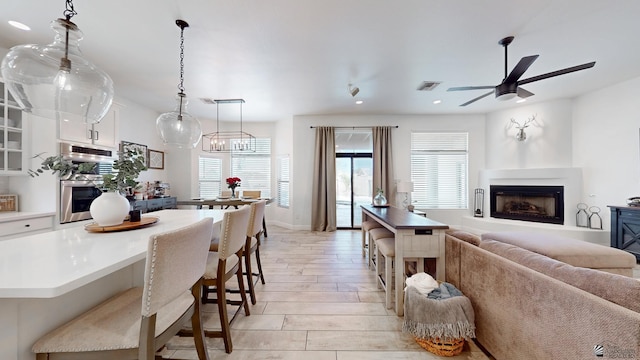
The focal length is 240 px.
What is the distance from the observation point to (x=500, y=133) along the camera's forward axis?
5.32 meters

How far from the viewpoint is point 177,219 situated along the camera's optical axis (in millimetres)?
2217

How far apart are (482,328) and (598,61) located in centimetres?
395

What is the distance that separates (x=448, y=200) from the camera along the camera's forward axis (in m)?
5.75

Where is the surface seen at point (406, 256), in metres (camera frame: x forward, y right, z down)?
(2.11, 0.77, 0.68)

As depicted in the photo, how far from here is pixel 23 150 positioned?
2754 mm

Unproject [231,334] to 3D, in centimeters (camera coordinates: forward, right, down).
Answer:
(191, -72, 125)

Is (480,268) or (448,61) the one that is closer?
(480,268)

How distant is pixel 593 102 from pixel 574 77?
1153mm

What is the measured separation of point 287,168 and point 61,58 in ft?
15.7

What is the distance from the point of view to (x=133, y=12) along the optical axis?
2172 millimetres

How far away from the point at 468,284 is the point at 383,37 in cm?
251

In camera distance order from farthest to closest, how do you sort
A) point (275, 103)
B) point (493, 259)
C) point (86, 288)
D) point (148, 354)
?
point (275, 103), point (493, 259), point (86, 288), point (148, 354)

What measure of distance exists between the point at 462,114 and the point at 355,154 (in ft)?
8.70

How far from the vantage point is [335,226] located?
5.62 metres

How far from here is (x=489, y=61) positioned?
3115 millimetres

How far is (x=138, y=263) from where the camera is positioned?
169 centimetres

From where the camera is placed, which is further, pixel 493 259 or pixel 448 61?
pixel 448 61

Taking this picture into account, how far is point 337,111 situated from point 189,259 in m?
4.80

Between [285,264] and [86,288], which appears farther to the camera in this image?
[285,264]

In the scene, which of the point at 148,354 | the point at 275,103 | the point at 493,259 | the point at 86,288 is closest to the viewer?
the point at 148,354

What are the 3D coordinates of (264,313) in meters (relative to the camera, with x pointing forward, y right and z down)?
(2.19, -0.51, 1.24)

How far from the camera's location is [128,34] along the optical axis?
251cm
